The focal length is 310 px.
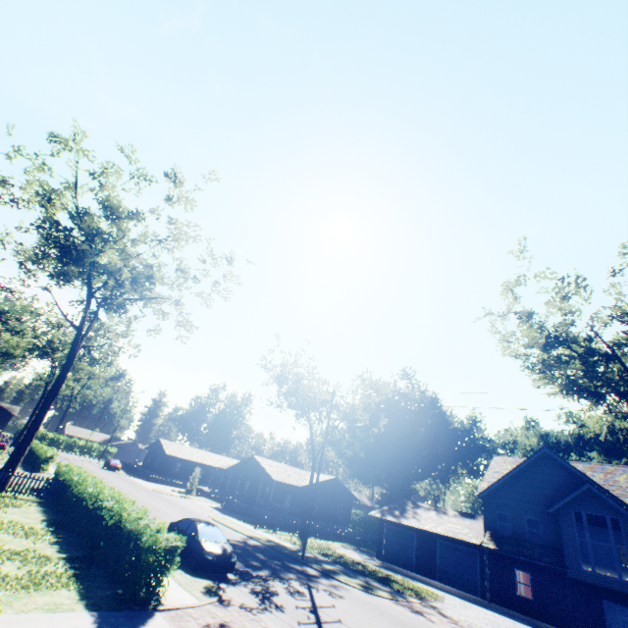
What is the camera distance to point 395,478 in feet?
185

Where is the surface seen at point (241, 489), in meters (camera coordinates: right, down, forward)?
(-11.28, 27.39, 49.09)

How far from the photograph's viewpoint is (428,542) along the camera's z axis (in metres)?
28.1

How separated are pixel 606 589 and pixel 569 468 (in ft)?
22.9

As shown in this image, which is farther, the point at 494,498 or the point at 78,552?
the point at 494,498

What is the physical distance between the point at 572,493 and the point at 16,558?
101 feet

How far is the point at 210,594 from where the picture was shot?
37.8ft

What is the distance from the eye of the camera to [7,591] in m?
8.57

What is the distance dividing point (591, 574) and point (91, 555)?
1119 inches

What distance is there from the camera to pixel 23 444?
20.2 m

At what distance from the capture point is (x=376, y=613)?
46.8ft

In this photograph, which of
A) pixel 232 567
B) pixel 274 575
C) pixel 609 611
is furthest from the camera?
pixel 609 611

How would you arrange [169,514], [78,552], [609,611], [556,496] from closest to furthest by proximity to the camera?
[78,552], [609,611], [556,496], [169,514]

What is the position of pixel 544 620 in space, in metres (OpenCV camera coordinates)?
(15.52, 20.68, 21.17)

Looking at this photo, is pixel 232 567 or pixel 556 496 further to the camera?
pixel 556 496

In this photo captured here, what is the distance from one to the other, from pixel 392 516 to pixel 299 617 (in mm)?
22510

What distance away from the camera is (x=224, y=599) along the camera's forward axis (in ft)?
38.1

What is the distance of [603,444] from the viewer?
5288 cm

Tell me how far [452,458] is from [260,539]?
146ft

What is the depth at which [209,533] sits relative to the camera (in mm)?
15258

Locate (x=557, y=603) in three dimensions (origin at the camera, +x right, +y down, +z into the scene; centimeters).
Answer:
(1639, 1949, 2111)

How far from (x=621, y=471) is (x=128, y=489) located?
46.9 m

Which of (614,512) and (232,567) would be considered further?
(614,512)
